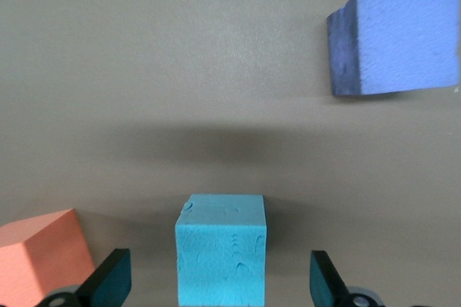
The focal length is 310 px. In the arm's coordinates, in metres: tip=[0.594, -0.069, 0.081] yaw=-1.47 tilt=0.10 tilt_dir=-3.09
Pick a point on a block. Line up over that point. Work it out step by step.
Block: pixel (219, 228)
Where the gripper would land: (224, 231)
Gap right in the picture ≈ -0.004 m
Gap up in the picture ≈ 0.001 m
Picture right, in the arm's axes = (cos(yaw), sin(yaw)) = (cos(-1.47), sin(-1.47)) = (0.101, -0.995)
Picture up, in the arm's axes = (-sin(yaw), cos(yaw)) = (0.995, 0.101)
Move = gap right × picture right + gap up × picture up = -0.004 × (0.101, -0.995) + 0.001 × (0.995, 0.101) = (0.001, 0.004) m
Target = tip + move = (0.594, -0.069) + (0.001, 0.004) = (0.595, -0.065) m
Length of the move = √(0.001² + 0.004²) = 0.004 m
Already lined up (within 0.02 m)? 0.004 < 0.02, so yes
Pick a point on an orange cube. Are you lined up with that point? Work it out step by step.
Orange cube: pixel (38, 256)
Where the gripper would land: (224, 231)
Gap right in the picture ≈ -0.128 m
Gap up in the picture ≈ -0.019 m
Picture right, in the arm's axes = (cos(yaw), sin(yaw)) = (cos(-1.47), sin(-1.47)) = (0.101, -0.995)
Picture up, in the arm's axes = (-sin(yaw), cos(yaw)) = (0.995, 0.101)
Move = gap right × picture right + gap up × picture up = -0.128 × (0.101, -0.995) + (-0.019) × (0.995, 0.101) = (-0.032, 0.125) m
Target = tip + move = (0.594, -0.069) + (-0.032, 0.125) = (0.562, 0.056) m
Length of the move = √((-0.032)² + 0.125²) = 0.129 m
Lined up (within 0.02 m)? 0.129 ≥ 0.02, so no
